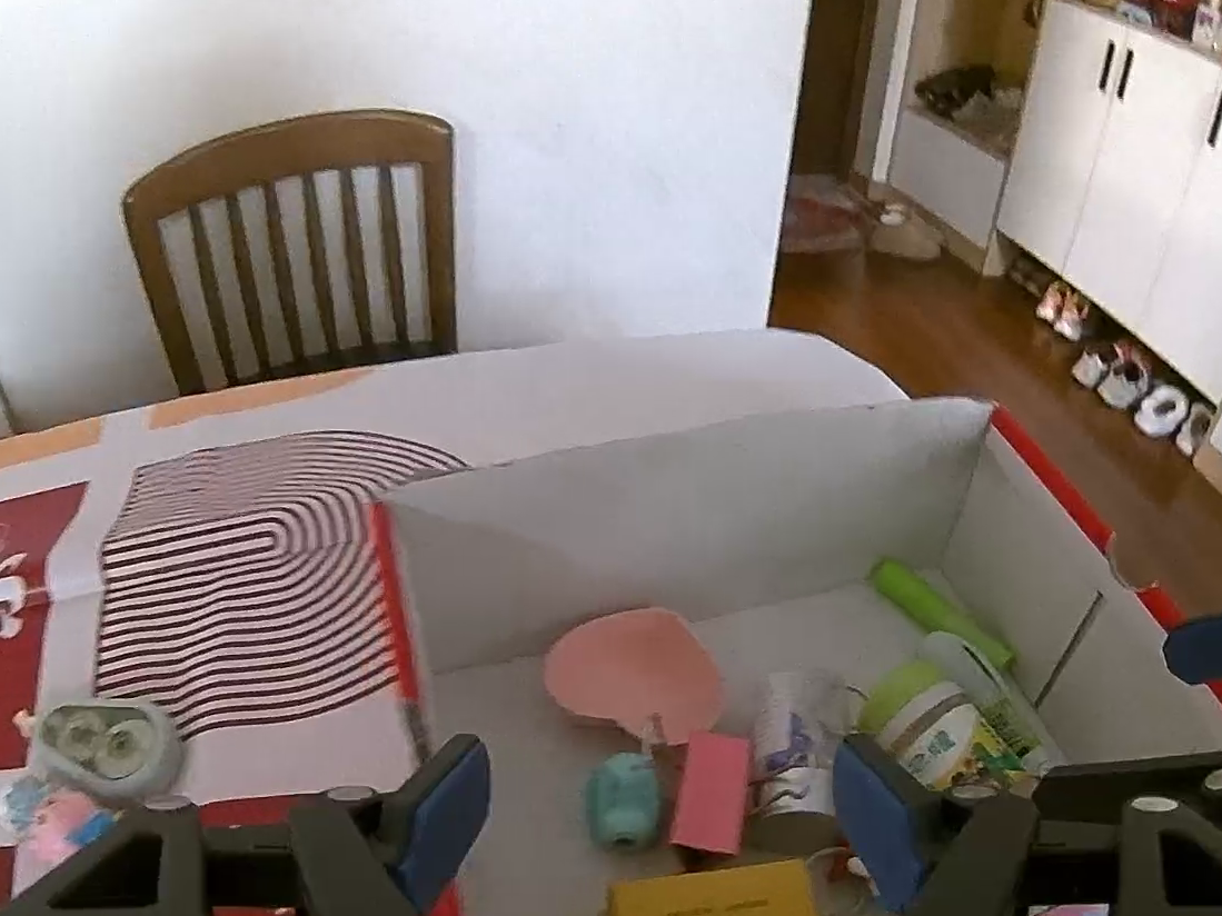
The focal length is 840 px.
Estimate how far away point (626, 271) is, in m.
1.25
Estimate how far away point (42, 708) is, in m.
0.32
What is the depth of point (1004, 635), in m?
0.38
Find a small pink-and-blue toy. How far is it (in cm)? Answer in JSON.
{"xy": [55, 808], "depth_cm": 26.2}
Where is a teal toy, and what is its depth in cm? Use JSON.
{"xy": [623, 799], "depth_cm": 30.3}
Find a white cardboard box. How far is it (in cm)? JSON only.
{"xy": [704, 501], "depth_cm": 34.8}
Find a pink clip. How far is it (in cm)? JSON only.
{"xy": [707, 794], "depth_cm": 29.8}
